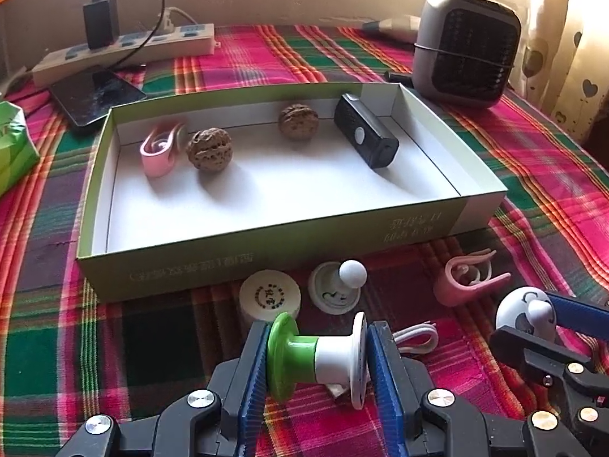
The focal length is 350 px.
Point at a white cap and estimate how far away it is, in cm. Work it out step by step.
Pixel: (270, 293)
Endpoints: (238, 300), (299, 290)
Size in pixels = √((299 - 238)² + (300 - 290)²) = 62 px
Real size ≈ 2.7 cm
Depth = focal length · real size / size in pixels = 350 · 2.7 / 62 = 15.2 cm
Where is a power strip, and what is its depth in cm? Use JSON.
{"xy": [192, 40], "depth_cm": 35.4}
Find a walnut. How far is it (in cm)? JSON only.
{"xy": [210, 150], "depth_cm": 20.3}
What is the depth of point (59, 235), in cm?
17.3
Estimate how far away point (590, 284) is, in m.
0.202
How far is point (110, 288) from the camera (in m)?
0.141
